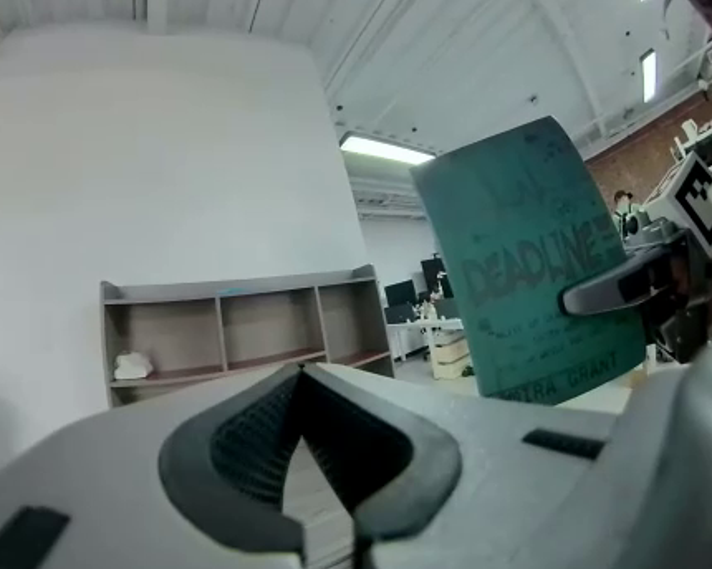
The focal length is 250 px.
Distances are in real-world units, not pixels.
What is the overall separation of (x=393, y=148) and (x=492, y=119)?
1.668m

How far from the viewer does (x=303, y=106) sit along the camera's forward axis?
1.075 m

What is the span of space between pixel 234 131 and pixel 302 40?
3.472ft

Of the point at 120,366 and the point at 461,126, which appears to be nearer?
the point at 120,366

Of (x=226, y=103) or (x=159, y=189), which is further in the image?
(x=226, y=103)

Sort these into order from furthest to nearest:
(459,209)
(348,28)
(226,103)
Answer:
(348,28) → (226,103) → (459,209)

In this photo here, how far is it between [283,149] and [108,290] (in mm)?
873

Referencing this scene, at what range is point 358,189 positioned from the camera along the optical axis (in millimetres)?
3384

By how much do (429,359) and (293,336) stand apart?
3.700 metres

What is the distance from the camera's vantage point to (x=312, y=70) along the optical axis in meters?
1.176

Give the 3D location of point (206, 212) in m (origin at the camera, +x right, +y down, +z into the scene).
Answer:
(-0.512, -0.243, 0.734)

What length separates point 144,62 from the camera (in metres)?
0.600

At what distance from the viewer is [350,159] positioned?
281.4cm

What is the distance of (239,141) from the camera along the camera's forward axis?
0.841m

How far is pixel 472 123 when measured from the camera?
2.629 meters

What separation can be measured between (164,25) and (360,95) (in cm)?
163.0

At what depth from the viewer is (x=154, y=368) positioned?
585mm

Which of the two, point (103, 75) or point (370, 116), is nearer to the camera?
point (103, 75)

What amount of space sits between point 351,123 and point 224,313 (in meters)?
2.289

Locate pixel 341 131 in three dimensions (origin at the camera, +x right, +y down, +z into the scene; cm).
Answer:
(-8.8, -155.7, 228.0)

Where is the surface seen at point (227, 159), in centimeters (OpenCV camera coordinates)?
(-48.5, -48.4, 80.2)

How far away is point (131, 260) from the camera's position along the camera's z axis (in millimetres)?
574

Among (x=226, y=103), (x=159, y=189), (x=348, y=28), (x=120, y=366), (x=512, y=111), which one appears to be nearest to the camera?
(x=120, y=366)
